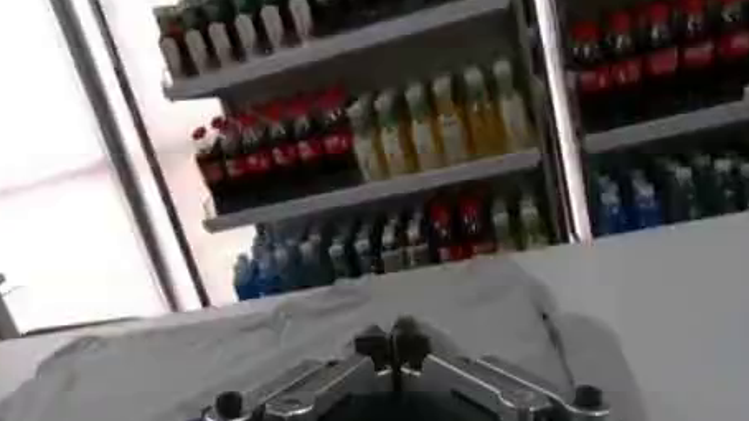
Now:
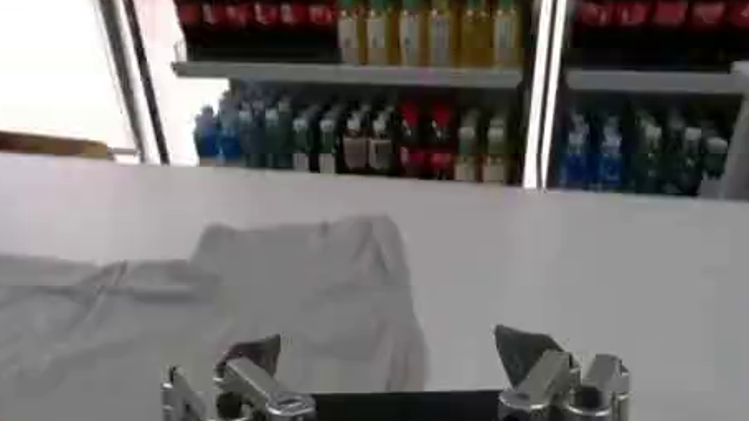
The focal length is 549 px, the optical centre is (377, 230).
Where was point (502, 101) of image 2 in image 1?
[526, 183]
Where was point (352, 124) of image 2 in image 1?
[386, 238]
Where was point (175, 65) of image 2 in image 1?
[206, 222]
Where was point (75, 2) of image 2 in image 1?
[100, 195]
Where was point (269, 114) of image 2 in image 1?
[303, 248]
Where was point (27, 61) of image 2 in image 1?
[61, 256]
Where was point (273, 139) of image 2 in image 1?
[311, 269]
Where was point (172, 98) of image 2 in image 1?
[206, 254]
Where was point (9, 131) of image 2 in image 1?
[50, 326]
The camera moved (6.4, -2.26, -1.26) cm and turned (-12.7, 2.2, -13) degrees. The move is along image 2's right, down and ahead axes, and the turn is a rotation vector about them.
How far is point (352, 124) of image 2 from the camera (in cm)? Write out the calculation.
Match in image 1: (386, 238)
Lens distortion: small
Without the rotation = (386, 238) rotated by (12.7, -2.2, 13) degrees = (377, 115)
Disparity in x = 377 - 352 = 25 px
Pixels from centre = 377 - 377 = 0 px
Depth = (focal length * move right - pixels from centre * move ahead) / disparity = (549 * 6.4 - 0 * (-1.26)) / 25 = (3513.6 - 0) / 25 = 3513.6 / 25 = 140.5 cm
